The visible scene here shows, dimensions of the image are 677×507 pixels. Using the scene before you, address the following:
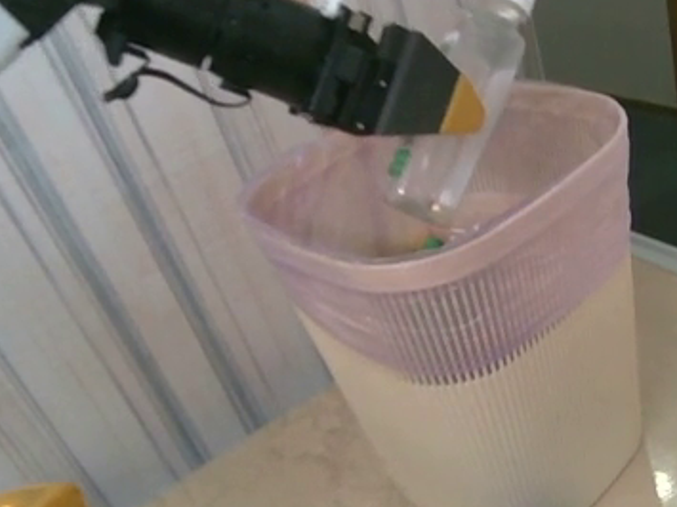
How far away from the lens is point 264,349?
0.878 m

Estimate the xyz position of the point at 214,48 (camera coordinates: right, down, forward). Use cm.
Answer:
(-6.4, -10.8, 40.1)

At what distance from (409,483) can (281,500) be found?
0.157m

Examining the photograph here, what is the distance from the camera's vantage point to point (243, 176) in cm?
80.3

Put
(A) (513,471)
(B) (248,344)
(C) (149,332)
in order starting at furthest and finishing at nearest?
1. (B) (248,344)
2. (C) (149,332)
3. (A) (513,471)

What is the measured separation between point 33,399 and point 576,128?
58.2 cm

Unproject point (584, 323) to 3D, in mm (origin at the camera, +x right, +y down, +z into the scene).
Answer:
(168, 48, 500)

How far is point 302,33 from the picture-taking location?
0.404 meters

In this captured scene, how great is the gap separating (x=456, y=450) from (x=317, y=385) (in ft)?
1.374

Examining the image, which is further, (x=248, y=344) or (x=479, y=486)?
(x=248, y=344)

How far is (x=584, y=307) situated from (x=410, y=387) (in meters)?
0.129

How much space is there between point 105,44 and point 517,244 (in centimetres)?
25.2

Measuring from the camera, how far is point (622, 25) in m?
2.709

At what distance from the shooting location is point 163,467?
86.4cm

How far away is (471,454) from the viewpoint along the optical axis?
1.709 ft

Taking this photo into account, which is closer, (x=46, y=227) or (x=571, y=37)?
(x=46, y=227)

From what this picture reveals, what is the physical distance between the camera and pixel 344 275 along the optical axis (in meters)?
0.453

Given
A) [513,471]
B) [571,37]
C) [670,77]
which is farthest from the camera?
[571,37]

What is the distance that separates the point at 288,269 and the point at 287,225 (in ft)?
0.337

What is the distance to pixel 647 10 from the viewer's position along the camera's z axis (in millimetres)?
2561

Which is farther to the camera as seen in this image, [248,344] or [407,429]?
[248,344]

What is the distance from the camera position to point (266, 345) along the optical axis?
0.878 metres

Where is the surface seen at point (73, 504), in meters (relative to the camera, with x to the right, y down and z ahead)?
(-0.032, 0.031, 0.095)
